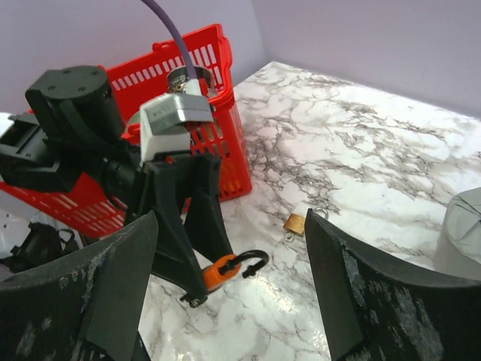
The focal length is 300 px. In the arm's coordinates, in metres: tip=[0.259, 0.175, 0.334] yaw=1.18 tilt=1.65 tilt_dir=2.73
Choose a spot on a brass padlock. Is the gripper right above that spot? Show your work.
Brass padlock: pixel (294, 222)
Going straight down, the gripper lands: below the picture
Offset right in the picture ≈ 0.013 m
Offset up in the picture ≈ 0.218 m
Picture right, in the arm's axes = (cos(yaw), sin(yaw)) = (cos(1.18), sin(1.18)) = (0.381, 0.925)
Picture up, in the arm's axes = (-sin(yaw), cos(yaw)) = (-0.925, 0.381)
Move = offset right × picture right + offset up × picture up = 0.013 × (0.381, 0.925) + 0.218 × (-0.925, 0.381) = (-0.197, 0.095) m
Target = tip + move = (0.259, 0.175) + (-0.197, 0.095) = (0.062, 0.270) m
Length of the move = √((-0.197)² + 0.095²) = 0.219 m
Lined up (within 0.02 m)? 0.219 ≥ 0.02, so no
